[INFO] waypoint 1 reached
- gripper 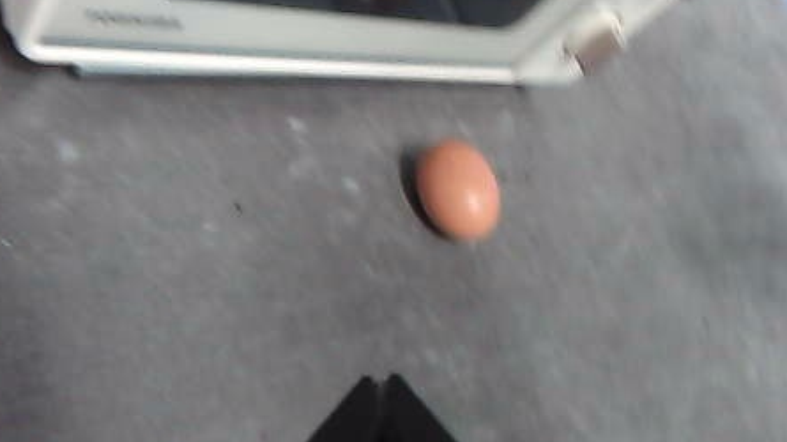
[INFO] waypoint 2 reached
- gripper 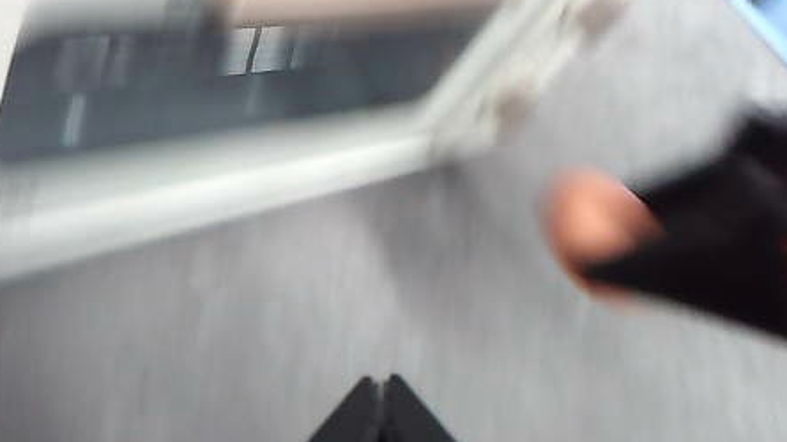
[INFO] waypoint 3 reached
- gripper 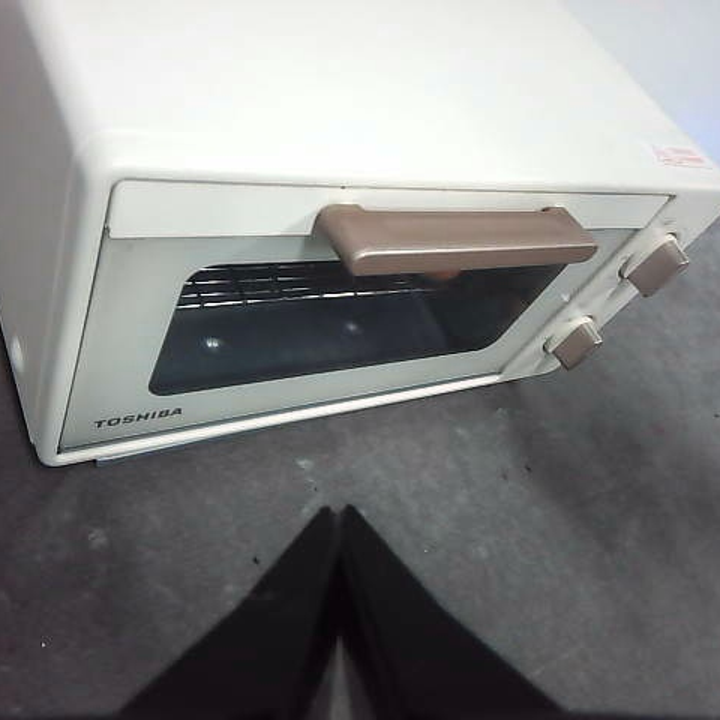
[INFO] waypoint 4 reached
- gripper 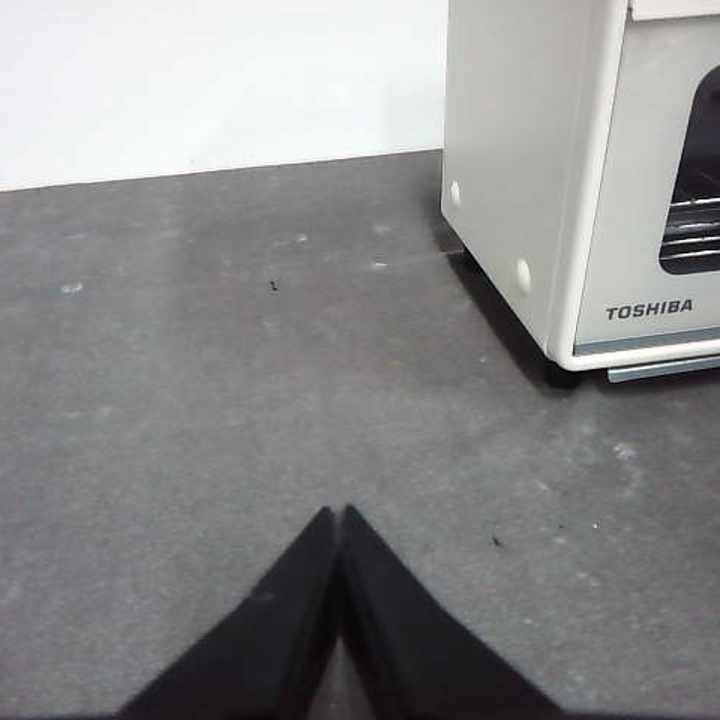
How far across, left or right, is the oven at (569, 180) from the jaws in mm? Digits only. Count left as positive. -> -94
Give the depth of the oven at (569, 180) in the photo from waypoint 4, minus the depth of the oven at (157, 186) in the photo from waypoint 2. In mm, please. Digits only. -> -74
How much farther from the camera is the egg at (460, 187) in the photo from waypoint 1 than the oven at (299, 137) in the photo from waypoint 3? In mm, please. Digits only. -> 206
